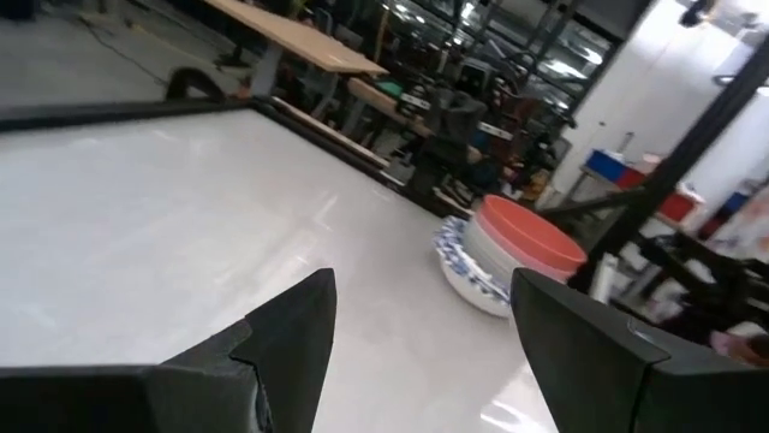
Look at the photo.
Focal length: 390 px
Q1. How much do the fingers need to go left or right to get in line with the blue-patterned white bowl at x=476, y=286? (Unit: meters)
A1. For the blue-patterned white bowl at x=476, y=286: 0.096 m to the right.

Q2. How far in front of the tool tip does the blue-patterned white bowl at x=476, y=286 sit along the gripper's axis, ignoring sideways offset? (Unit: meters)
A2. Around 0.322 m to go.

